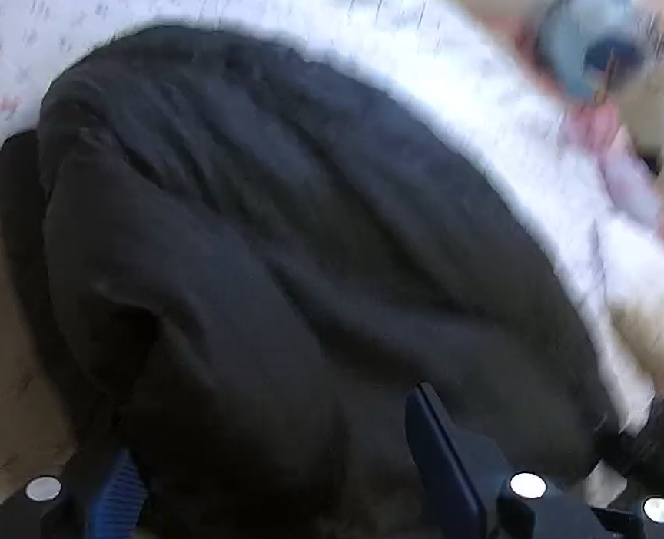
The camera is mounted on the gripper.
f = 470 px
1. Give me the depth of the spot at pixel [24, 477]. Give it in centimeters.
It's about 15 centimeters away.
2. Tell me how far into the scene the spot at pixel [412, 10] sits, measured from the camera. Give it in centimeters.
Maybe 83 centimeters.
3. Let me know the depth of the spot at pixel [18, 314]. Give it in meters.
I'd estimate 0.18 meters.
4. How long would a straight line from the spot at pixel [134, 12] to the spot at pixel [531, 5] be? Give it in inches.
Best guess: 52 inches.
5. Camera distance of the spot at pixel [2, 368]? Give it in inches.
Around 7 inches.
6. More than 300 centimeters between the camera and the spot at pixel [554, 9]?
no
